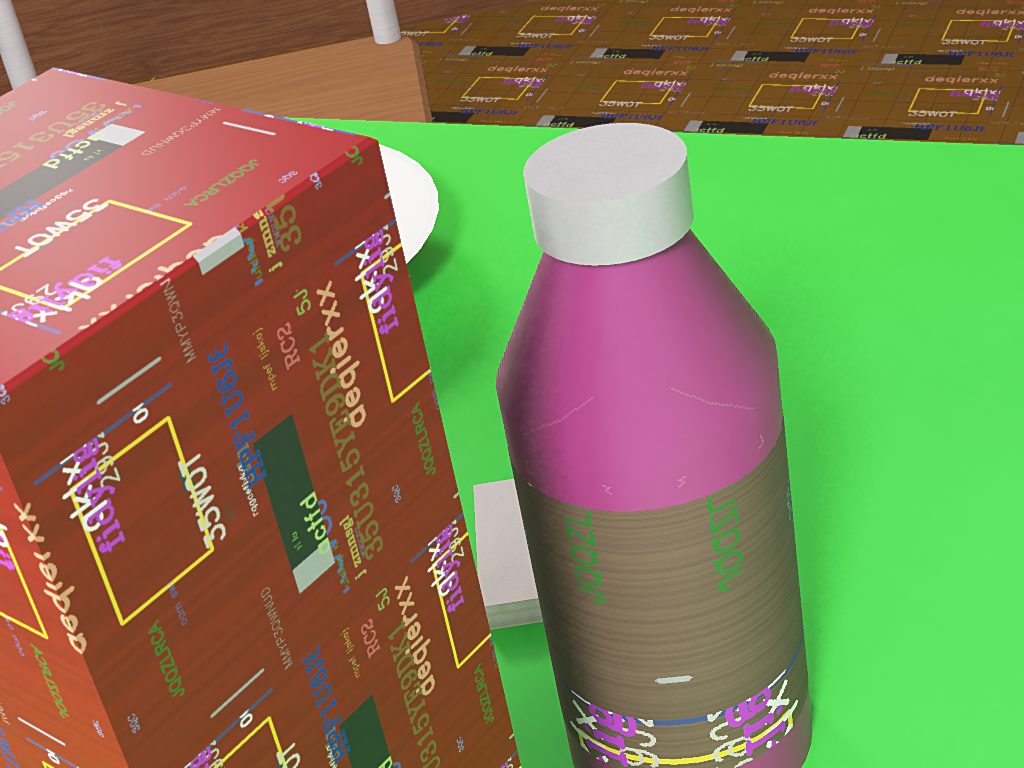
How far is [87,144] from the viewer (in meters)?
0.252

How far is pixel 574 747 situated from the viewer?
390 millimetres

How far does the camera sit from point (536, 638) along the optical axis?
43.7 centimetres

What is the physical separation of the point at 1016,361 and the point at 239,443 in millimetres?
321

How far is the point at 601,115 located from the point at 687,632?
7.762ft

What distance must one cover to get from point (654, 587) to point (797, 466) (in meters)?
0.144

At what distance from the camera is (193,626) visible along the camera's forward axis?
23.5 cm

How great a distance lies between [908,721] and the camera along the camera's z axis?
15.54 inches

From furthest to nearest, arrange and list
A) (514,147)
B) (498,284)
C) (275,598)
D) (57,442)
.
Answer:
(514,147) → (498,284) → (275,598) → (57,442)

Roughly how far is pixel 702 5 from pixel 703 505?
271.0 centimetres

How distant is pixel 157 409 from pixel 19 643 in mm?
39

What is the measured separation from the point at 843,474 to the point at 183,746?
0.268 meters

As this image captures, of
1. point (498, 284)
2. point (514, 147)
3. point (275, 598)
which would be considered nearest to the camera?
point (275, 598)

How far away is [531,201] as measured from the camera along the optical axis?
12.59 inches

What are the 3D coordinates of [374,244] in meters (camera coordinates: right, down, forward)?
(-0.019, -0.019, 0.244)

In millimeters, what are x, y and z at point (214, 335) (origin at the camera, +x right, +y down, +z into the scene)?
(-38, -6, 225)

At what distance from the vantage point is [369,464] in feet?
0.837

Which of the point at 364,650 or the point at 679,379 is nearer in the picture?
the point at 364,650

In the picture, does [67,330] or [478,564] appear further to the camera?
[478,564]

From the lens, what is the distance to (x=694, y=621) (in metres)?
0.347

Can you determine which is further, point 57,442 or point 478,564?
point 478,564

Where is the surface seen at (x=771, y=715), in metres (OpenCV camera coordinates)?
(0.055, 0.070, 0.370)

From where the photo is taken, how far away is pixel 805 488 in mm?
468
